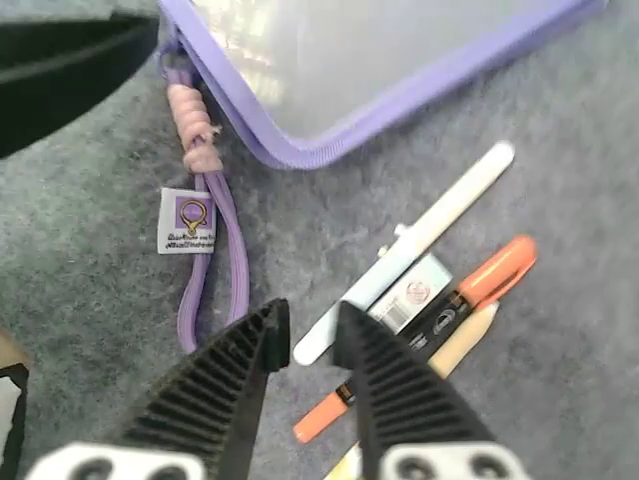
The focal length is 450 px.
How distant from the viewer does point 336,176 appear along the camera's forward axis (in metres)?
0.221

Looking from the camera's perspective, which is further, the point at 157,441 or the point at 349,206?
the point at 349,206

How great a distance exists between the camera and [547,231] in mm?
221

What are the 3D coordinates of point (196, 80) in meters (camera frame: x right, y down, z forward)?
(-0.066, -0.079, 0.223)

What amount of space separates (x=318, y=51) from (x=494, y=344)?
0.549 feet

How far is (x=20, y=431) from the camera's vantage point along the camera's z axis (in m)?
0.203

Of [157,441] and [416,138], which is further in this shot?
[416,138]

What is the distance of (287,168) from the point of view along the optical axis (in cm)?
21.8

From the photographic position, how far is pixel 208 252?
21.5 cm

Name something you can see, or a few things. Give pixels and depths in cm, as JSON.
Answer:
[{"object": "small white block", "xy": [414, 290], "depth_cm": 20.1}, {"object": "purple strap", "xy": [239, 265], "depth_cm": 21.4}, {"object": "white pen", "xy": [439, 214], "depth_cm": 21.3}, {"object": "pencil", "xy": [464, 341], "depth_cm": 20.7}, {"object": "orange marker", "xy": [489, 271], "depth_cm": 20.9}]

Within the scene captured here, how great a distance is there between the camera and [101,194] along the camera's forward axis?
21.6 centimetres

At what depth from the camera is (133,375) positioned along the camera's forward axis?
0.684 ft

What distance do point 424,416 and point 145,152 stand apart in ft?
0.612

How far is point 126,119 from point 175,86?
29 mm

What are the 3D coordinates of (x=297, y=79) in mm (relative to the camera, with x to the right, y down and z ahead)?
(-16, -80, 225)

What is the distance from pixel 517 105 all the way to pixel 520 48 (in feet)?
0.101

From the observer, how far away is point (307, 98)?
0.224m
